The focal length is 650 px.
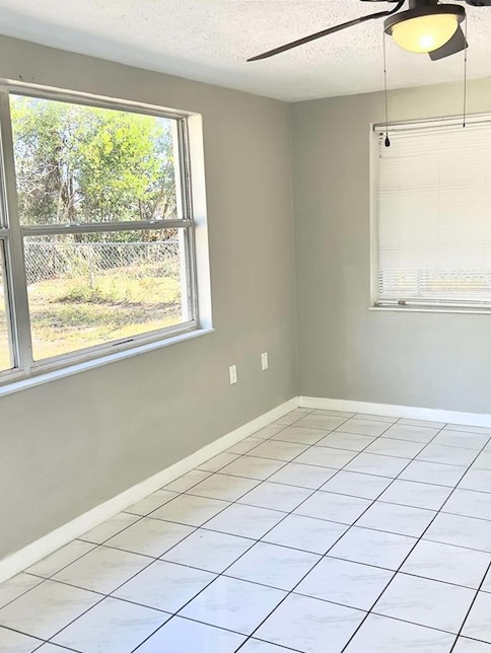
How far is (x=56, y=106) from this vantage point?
2.89 meters

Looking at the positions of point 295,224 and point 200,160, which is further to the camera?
point 295,224

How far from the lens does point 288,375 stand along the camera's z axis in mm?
4663

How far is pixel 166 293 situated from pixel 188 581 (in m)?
1.63

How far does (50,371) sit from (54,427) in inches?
9.7

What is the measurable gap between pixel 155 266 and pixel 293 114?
169cm

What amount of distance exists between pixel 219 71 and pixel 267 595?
2.53 meters

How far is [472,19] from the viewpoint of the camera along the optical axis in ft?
8.39

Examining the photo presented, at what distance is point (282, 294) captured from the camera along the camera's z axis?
452cm

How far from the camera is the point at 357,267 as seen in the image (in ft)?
14.5

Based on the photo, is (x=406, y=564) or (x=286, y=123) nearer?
(x=406, y=564)

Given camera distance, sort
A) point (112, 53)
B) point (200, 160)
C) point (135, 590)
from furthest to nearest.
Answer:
point (200, 160), point (112, 53), point (135, 590)

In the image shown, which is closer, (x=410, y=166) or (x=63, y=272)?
(x=63, y=272)

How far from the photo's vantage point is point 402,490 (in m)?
3.26

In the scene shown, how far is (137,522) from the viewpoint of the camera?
308 cm

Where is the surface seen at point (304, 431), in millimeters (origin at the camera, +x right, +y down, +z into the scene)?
(390, 688, 4250)

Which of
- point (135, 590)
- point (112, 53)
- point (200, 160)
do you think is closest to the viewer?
point (135, 590)

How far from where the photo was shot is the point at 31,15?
2.37m

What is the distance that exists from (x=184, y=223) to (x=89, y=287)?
0.78 m

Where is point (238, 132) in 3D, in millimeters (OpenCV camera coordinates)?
(-40, -1196, 3955)

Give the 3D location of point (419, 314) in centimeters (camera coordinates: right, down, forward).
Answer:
(116, -8, 427)

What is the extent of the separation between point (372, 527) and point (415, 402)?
1.64m

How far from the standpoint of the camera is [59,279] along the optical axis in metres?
2.96
